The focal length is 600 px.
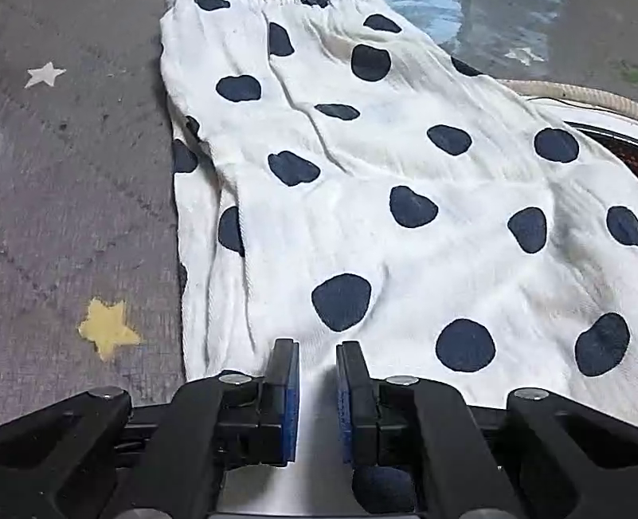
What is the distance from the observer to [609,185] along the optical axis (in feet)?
0.702

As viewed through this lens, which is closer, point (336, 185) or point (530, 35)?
point (336, 185)

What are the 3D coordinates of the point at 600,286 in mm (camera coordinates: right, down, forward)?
(96, 11, 187)

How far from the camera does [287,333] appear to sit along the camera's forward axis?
0.168 m

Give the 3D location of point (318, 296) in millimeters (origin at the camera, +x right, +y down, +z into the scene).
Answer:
(0, 11, 179)

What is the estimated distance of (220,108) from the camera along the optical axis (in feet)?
0.799

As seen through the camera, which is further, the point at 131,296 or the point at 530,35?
the point at 530,35

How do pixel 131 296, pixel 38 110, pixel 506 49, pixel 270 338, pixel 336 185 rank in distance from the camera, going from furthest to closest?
pixel 506 49, pixel 38 110, pixel 336 185, pixel 131 296, pixel 270 338

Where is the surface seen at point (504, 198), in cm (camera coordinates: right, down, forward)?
(7.3, -2.3, 22.4)

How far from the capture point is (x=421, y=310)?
185 mm

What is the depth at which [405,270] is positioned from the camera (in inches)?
7.60

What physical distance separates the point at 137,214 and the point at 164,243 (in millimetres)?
19

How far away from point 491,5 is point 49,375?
36.7cm

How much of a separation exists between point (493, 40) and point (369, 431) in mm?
305

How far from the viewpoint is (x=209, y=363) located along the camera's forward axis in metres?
0.162

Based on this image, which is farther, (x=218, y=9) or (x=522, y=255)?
(x=218, y=9)

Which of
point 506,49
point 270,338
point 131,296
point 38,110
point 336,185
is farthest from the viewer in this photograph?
point 506,49

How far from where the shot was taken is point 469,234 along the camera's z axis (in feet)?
0.684

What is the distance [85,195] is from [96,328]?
64 mm

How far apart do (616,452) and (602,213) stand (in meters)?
0.147

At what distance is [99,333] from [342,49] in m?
0.183

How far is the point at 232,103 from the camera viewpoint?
9.72 inches

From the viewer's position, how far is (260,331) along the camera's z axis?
0.167m
